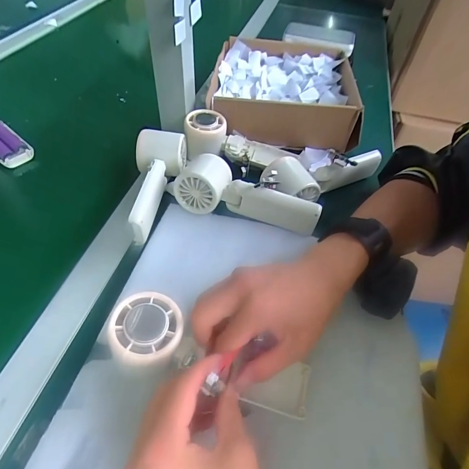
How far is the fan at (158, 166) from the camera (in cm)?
38.8
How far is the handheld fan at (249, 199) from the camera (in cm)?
38.3
